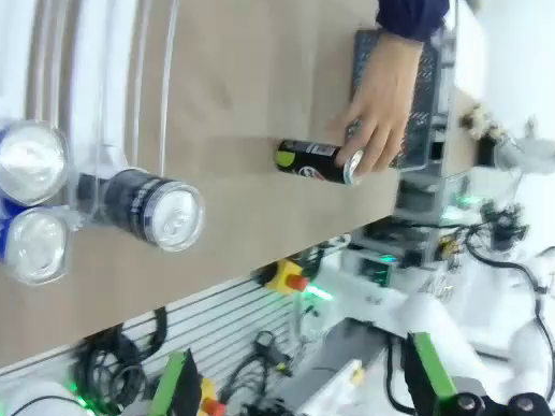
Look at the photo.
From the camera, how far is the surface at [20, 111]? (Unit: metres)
0.294 metres
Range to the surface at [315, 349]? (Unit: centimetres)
125.4 centimetres
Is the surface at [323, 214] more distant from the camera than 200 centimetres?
No
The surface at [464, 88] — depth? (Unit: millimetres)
2657 millimetres
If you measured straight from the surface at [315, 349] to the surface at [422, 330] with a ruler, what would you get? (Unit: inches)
19.1 inches
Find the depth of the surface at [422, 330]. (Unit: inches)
34.1 inches
